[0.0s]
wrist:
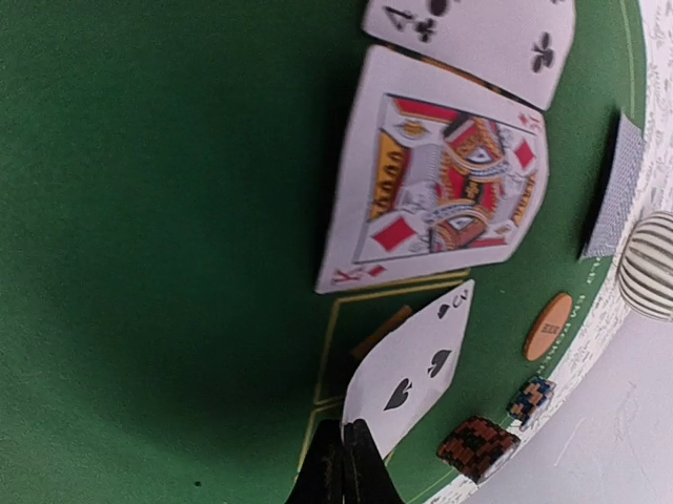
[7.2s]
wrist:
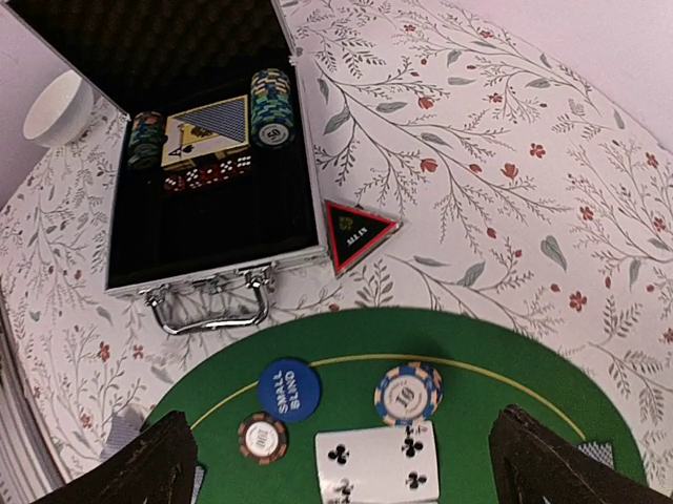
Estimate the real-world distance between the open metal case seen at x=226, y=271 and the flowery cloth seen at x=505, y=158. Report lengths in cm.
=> about 25.6 cm
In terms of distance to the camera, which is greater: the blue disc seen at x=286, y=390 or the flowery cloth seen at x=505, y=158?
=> the flowery cloth
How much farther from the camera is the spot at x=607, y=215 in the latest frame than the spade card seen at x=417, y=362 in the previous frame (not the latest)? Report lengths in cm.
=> 13.8 cm
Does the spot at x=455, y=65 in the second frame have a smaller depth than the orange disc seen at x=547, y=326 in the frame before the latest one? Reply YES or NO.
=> NO
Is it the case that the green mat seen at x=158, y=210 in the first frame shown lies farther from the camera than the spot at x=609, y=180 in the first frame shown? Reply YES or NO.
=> NO
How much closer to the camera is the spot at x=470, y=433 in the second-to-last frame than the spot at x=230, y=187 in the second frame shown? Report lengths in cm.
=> 12.2 cm
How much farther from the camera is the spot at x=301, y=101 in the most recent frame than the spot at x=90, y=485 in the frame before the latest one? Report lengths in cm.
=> 22.2 cm
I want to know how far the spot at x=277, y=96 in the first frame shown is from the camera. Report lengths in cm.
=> about 6.7 cm
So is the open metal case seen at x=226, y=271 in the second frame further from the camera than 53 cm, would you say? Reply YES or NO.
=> NO
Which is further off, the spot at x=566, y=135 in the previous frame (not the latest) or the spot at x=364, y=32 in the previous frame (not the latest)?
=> the spot at x=566, y=135 in the previous frame (not the latest)
